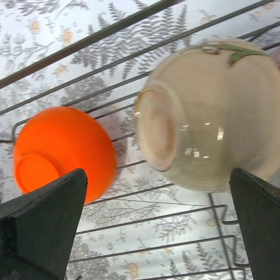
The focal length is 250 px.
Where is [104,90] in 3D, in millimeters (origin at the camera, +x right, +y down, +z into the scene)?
(-43, -60, 315)

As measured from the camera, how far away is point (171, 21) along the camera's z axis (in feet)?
0.930

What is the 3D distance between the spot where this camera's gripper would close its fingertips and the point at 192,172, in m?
0.021

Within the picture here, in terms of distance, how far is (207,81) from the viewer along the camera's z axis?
0.140m

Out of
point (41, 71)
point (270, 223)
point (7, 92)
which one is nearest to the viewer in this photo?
point (270, 223)

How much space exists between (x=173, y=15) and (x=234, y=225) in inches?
9.39

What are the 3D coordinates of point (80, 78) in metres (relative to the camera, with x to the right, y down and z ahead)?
(-0.076, -0.079, 0.330)

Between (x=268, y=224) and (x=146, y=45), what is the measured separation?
0.821 feet

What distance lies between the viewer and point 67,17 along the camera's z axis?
34.0 centimetres

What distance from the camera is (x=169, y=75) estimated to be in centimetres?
15.2

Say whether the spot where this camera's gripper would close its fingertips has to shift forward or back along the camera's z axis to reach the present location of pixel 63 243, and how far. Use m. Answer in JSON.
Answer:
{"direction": "back", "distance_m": 0.031}

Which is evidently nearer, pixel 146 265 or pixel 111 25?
pixel 146 265

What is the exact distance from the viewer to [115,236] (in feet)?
0.996

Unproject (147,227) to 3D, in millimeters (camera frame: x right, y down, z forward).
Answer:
(9, 100, 288)

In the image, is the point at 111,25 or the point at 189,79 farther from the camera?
the point at 111,25

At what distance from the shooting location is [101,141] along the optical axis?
254 mm

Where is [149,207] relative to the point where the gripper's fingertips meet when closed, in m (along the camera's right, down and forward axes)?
(0.001, 0.057, 0.138)

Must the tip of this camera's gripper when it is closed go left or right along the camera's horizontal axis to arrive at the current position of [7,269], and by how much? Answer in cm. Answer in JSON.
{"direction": "left", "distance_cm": 4.9}

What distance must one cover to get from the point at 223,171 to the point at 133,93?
18.1 centimetres

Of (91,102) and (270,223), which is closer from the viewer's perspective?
(270,223)

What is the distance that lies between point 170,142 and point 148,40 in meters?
0.180

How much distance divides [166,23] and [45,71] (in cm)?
17.6

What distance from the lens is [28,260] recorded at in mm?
87

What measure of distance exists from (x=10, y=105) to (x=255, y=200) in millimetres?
365

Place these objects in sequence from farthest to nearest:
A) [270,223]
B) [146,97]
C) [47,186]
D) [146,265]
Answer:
[146,265], [146,97], [47,186], [270,223]

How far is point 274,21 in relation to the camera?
0.241 m

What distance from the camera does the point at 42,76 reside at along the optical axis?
0.353m
